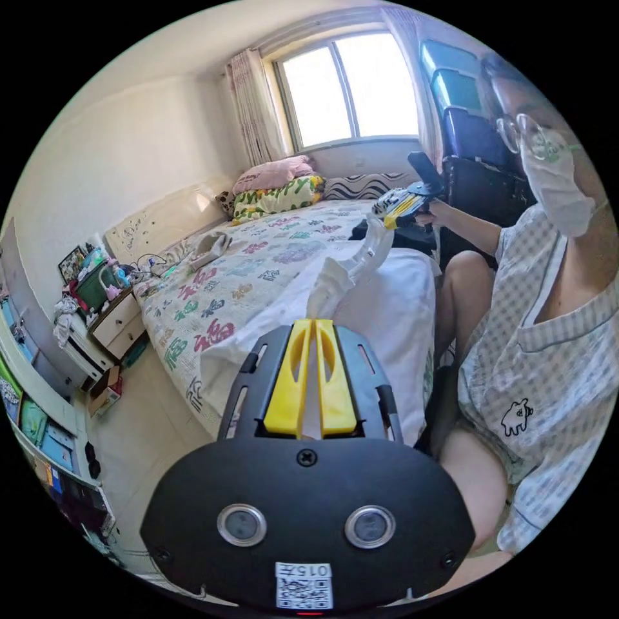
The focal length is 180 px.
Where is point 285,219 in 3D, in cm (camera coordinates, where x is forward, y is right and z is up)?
(127.4, -21.1, 74.1)

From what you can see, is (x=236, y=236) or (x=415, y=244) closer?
(x=415, y=244)

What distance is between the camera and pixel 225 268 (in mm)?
798

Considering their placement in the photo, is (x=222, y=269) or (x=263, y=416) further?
(x=222, y=269)

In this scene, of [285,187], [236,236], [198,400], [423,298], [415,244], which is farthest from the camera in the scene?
[285,187]

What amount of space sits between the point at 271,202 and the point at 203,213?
1.146 meters

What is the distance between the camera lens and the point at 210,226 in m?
2.091

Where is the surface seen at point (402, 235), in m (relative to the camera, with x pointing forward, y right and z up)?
(0.600, 0.342, 0.304)

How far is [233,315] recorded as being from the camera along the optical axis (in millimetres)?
518

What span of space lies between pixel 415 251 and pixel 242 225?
1.553 metres

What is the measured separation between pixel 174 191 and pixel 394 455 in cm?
288.4

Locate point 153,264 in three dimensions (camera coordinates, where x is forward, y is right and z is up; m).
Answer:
(1.274, -1.516, 0.484)

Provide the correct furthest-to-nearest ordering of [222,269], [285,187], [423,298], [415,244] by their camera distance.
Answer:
[285,187] > [222,269] > [415,244] > [423,298]

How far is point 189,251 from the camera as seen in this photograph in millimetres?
1364

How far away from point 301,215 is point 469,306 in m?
1.262

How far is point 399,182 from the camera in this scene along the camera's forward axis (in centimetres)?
122.2

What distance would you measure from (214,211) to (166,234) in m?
0.763

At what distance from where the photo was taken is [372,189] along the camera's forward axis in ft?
4.542

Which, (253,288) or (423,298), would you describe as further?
(253,288)

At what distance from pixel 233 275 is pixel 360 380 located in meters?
0.761

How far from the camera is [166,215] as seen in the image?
1585mm

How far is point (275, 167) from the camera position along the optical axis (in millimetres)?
1557

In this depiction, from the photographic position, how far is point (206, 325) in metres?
0.520
